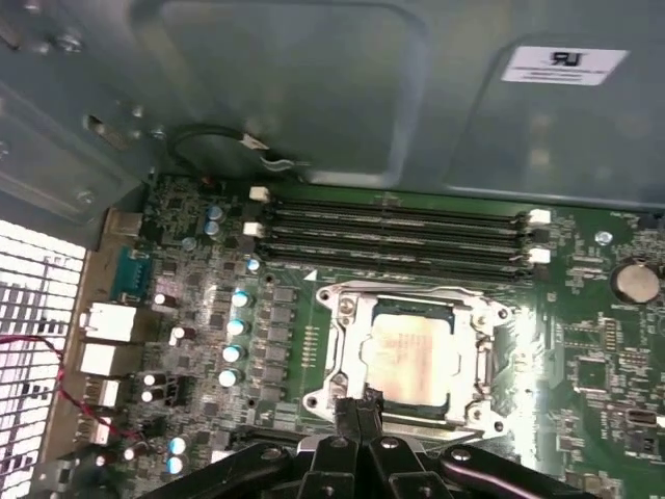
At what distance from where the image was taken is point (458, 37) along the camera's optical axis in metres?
0.119

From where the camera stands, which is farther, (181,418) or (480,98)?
(181,418)

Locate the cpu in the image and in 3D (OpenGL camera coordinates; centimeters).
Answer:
(416,357), at (4.3, -5.2, -20.8)

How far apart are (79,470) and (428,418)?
17.5 centimetres

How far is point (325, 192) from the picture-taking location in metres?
0.240

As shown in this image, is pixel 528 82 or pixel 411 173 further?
pixel 411 173

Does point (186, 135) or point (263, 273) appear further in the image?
point (263, 273)

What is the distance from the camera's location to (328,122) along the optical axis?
0.177m

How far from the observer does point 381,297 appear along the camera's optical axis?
0.220m

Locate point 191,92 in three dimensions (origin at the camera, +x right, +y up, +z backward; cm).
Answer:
(-5.6, 6.6, -16.5)

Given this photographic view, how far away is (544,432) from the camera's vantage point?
0.204m

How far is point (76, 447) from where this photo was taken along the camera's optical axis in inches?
8.05

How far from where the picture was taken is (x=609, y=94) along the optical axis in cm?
13.6

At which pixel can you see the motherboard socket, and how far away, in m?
(337, 359), 0.214 m

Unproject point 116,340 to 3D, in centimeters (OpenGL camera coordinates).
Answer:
(-10.8, -4.3, -20.5)

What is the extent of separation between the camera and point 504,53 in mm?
123

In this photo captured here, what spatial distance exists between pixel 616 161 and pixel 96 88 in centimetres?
21.8

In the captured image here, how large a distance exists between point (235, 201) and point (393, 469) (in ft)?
0.602

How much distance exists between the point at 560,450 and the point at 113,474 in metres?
0.229
